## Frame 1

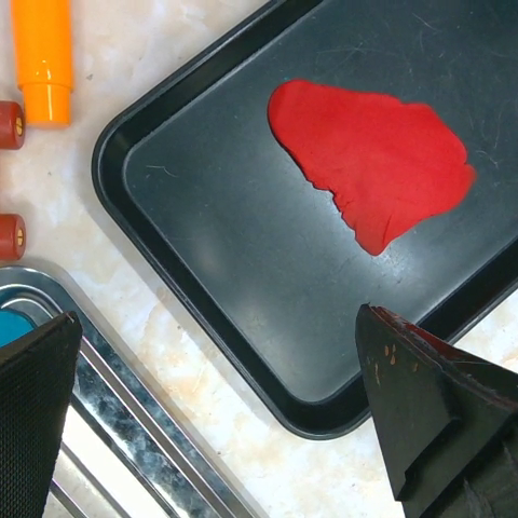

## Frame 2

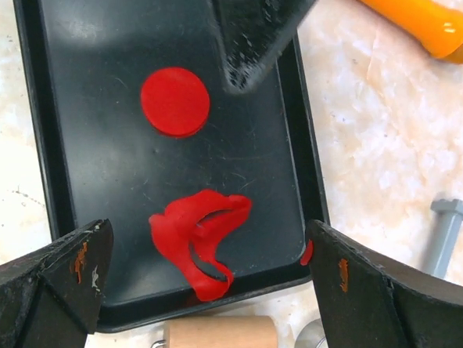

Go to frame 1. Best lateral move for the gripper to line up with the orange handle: left.
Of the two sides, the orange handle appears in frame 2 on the right.
